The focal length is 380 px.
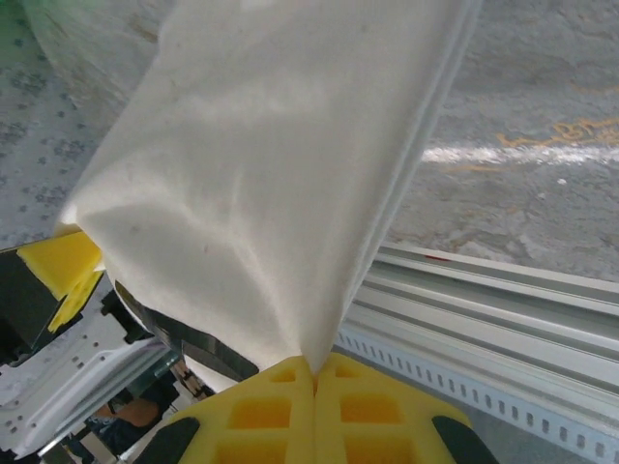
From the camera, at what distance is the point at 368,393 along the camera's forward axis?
0.236 ft

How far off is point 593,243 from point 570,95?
0.08m

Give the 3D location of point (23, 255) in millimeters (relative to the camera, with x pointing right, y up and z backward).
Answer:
(-155, -13, -202)

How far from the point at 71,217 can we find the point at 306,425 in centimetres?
21.0

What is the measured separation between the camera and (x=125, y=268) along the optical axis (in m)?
0.18

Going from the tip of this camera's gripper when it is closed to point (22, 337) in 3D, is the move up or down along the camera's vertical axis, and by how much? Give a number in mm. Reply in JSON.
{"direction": "down", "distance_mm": 23}

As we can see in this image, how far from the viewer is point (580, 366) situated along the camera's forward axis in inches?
9.48

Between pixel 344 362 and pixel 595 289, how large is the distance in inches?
7.68

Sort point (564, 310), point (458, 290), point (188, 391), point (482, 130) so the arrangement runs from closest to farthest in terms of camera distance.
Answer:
point (482, 130) < point (564, 310) < point (458, 290) < point (188, 391)

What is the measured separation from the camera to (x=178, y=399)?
1.36m

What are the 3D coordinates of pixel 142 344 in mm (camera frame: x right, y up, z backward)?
(-201, -134, -449)

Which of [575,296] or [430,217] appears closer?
[575,296]

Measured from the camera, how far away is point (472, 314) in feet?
0.93

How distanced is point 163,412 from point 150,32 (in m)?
1.31

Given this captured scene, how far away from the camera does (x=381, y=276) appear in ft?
1.07

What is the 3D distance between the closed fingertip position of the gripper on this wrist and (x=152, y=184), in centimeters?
13.6

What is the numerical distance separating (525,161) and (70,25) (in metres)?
0.54

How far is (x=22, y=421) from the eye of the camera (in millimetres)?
432

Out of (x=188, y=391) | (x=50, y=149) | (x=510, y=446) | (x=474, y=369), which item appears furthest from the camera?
(x=188, y=391)

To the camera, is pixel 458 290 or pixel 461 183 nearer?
pixel 461 183

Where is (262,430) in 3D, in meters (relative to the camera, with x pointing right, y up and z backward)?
(-0.008, -0.032, -0.060)

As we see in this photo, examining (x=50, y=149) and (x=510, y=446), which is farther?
(x=50, y=149)

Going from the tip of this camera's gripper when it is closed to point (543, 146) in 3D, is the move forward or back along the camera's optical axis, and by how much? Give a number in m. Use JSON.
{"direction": "forward", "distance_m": 0.093}

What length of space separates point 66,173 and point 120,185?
582 mm

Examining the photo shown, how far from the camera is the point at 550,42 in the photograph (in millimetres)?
162

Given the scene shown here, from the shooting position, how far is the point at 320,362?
9.0 centimetres

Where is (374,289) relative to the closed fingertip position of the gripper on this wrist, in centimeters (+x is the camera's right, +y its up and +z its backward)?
(5.7, -1.6, -24.8)
